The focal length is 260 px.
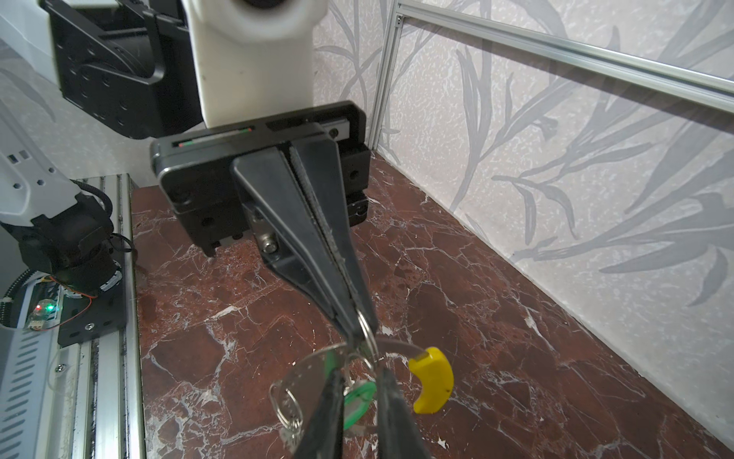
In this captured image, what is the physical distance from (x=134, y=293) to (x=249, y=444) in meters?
0.296

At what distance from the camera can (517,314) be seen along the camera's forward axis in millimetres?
514

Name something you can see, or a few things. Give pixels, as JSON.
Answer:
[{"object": "keyring", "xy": [397, 344]}, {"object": "yellow sleeve", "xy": [433, 380]}]

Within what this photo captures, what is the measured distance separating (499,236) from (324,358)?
66.8 cm

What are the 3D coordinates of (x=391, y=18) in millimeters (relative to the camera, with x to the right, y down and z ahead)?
(97, -573, 742)

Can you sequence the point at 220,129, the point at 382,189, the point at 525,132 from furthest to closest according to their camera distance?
the point at 382,189, the point at 525,132, the point at 220,129

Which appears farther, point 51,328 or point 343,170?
point 51,328

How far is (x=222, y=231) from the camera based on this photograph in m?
0.134

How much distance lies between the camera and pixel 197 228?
4.92 inches

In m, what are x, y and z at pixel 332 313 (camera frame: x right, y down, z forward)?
(-0.010, 0.030, 0.100)

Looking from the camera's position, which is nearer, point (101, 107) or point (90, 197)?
point (101, 107)

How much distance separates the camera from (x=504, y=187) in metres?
0.628

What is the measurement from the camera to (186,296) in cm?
43.0

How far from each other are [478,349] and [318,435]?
1.523ft

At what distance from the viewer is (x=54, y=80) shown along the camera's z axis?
6.45 inches

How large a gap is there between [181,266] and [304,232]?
0.483 m

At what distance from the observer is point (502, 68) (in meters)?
0.568

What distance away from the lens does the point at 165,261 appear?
0.472 metres
